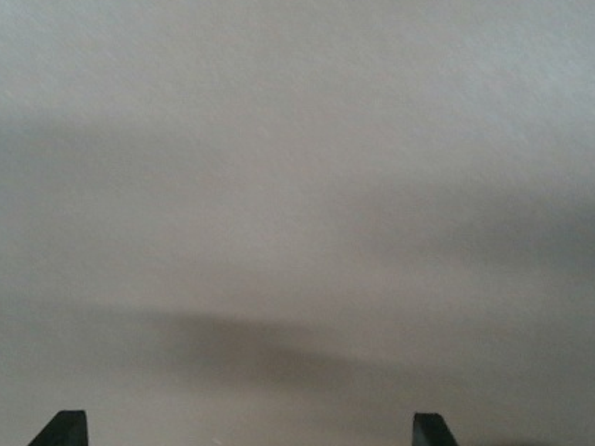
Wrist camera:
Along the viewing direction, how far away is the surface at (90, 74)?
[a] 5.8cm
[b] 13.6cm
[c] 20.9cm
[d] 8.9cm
[c]
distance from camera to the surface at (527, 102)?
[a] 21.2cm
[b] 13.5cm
[a]
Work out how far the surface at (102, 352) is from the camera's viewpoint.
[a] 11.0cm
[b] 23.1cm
[b]
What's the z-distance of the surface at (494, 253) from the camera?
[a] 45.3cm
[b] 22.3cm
[b]
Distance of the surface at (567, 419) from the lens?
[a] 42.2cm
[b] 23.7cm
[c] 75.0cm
[b]
